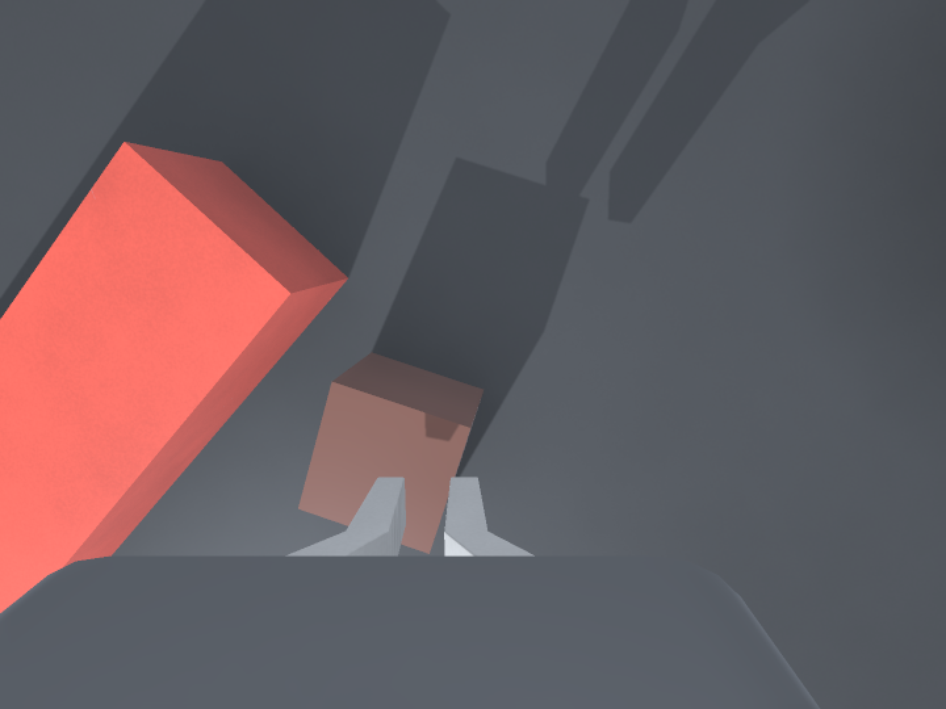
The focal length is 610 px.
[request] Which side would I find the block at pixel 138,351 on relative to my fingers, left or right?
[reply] left
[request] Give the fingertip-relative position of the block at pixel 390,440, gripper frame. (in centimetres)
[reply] 1.0 centimeters left, 1.1 centimeters up and 1.2 centimeters forward
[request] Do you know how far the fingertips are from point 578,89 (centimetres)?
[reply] 11.7 centimeters
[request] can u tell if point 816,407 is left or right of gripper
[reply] right
